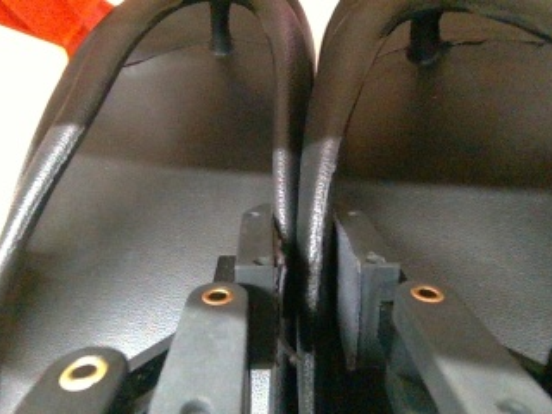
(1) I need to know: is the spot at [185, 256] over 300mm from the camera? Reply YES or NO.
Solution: NO.
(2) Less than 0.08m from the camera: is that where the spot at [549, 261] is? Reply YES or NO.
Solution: NO.
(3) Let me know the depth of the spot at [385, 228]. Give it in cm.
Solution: 13.5cm.
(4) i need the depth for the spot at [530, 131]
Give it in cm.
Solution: 15.2cm.
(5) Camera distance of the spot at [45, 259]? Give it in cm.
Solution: 15.6cm.
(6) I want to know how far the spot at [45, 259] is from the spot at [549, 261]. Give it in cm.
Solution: 18.8cm.
